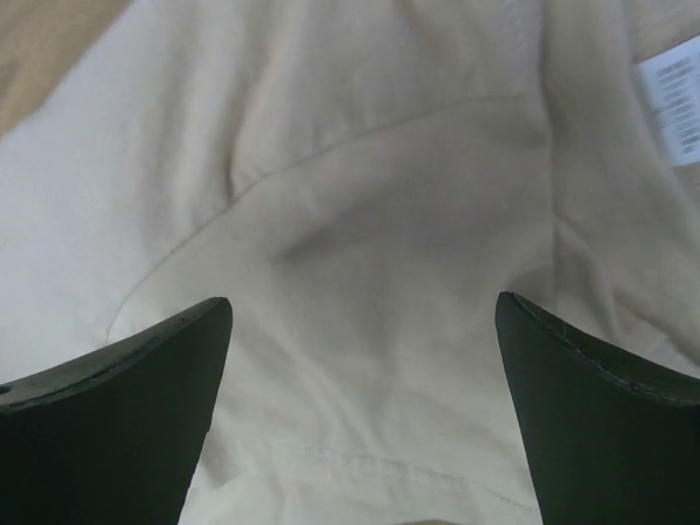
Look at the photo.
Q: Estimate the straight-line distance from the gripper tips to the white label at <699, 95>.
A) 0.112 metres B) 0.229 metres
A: A
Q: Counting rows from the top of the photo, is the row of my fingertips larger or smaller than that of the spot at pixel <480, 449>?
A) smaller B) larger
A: A
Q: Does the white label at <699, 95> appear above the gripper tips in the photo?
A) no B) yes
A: B
